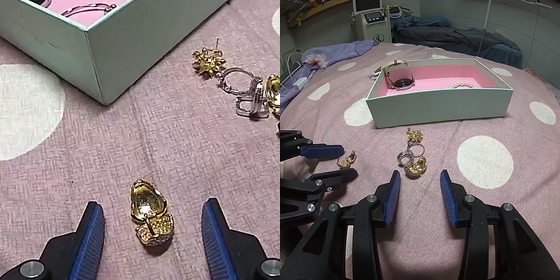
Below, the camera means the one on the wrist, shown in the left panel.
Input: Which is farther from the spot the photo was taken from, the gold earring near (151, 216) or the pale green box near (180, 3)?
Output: The pale green box
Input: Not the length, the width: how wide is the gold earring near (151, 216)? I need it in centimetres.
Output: About 1.5 cm
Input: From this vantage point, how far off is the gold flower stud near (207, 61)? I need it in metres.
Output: About 0.172 m
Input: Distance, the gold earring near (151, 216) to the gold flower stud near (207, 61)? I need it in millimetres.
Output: About 92 mm
